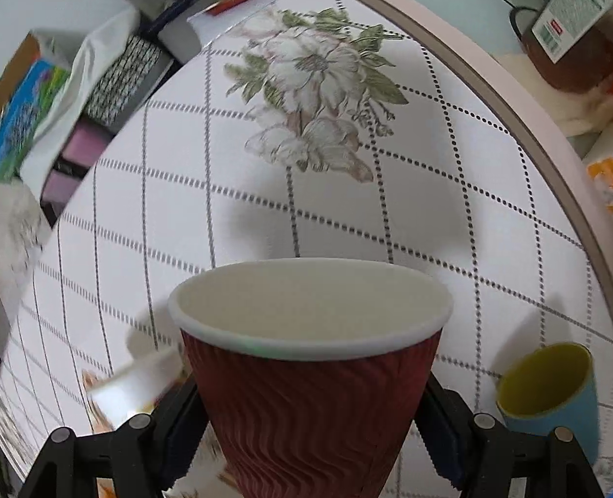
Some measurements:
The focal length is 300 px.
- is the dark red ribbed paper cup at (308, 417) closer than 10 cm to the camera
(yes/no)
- yes
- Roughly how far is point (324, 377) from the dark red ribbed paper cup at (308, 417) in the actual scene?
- A straight line from point (324, 377) to the dark red ribbed paper cup at (308, 417) would be 1.3 cm long.
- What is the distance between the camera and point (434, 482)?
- The distance between the lens and point (434, 482) is 17.2 cm.
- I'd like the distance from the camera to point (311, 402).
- From the viewpoint of this photo, point (311, 402) is 5.9 cm away.
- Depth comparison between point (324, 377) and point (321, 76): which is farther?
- Of point (324, 377) and point (321, 76), the more distant from the viewpoint is point (321, 76).
